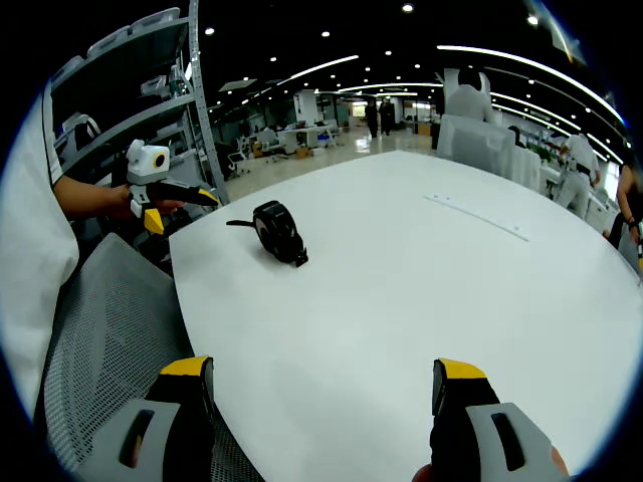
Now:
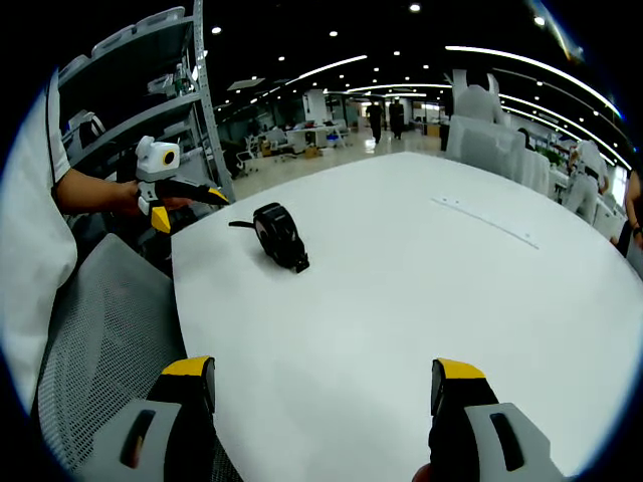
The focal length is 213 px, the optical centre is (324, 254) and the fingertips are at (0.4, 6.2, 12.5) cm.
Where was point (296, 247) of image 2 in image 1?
[295, 243]
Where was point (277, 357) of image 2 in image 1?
[277, 357]
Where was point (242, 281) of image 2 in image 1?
[241, 279]
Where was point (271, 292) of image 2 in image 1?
[270, 290]
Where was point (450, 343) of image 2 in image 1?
[447, 342]
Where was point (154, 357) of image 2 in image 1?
[157, 355]
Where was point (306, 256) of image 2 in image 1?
[305, 251]
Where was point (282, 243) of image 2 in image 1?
[282, 239]
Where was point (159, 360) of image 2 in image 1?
[162, 358]
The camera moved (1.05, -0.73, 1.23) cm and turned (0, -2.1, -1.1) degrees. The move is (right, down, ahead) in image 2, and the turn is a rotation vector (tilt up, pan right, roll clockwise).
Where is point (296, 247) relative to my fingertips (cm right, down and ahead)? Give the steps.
Match in image 1: (295, 243)
Lens distortion: small
Without the rotation = (295, 243) rotated by (0, 2.1, 1.1) degrees = (303, 243)
Parallax in x = 303 - 296 = 7 px, too small to triangulate
Estimated depth ~ 31.8 cm
Right of the camera = (x - centre x) * depth / focal length = (296 - 324) * 31.8 / 213 = -4.2 cm
Down from the camera = (y - centre y) * depth / focal length = (247 - 254) * 31.8 / 213 = -1.0 cm
Offset = (right, down, depth) - fingertips = (-4.2, -1.0, 31.8) - (0.4, 6.2, 12.5) = (-4.6, -7.2, 19.3) cm
Between the fingers? no
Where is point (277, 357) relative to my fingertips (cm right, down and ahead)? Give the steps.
Match in image 1: (277, 357)
Lens distortion: too large to triangulate
Estimated depth ~ 19.5 cm
Right of the camera ~ -4.7 cm
Down from the camera ~ 10.5 cm
Offset = (right, down, depth) - fingertips = (-4.7, 10.5, 19.5) - (0.4, 6.2, 12.5) = (-5.1, 4.3, 7.0) cm
Between the fingers? no
